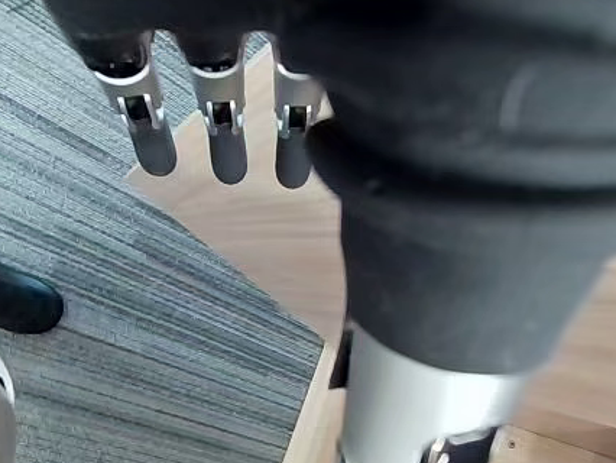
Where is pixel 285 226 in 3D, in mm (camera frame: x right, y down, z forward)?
(-21, -4, 400)

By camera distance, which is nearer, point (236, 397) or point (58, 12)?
point (58, 12)

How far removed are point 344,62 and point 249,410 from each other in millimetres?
701

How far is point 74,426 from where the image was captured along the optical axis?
534 mm

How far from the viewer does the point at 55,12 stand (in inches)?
2.54

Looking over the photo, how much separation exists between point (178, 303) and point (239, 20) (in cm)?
60.6

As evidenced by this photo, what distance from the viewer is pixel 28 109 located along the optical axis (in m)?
0.536

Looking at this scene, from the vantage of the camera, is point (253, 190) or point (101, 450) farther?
point (101, 450)

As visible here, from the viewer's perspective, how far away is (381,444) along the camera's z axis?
0.069 meters

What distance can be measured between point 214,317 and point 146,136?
1.737ft

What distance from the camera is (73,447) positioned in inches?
20.93

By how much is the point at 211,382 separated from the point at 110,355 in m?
0.155

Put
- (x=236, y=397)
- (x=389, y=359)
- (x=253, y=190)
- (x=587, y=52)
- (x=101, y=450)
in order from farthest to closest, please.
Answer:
1. (x=236, y=397)
2. (x=101, y=450)
3. (x=253, y=190)
4. (x=389, y=359)
5. (x=587, y=52)

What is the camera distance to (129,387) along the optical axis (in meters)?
0.575

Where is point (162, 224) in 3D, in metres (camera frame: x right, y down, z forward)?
(-0.208, -0.009, 0.616)

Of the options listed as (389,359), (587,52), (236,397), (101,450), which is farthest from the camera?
(236,397)

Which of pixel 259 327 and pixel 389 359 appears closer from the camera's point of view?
pixel 389 359

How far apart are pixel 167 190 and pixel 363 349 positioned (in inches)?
18.23

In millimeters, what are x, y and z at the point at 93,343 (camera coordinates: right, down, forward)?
(-282, 147, 554)

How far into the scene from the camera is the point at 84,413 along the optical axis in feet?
1.779

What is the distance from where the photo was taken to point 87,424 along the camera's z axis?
0.542m

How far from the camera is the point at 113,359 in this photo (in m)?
0.566

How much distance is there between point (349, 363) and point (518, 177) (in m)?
0.040
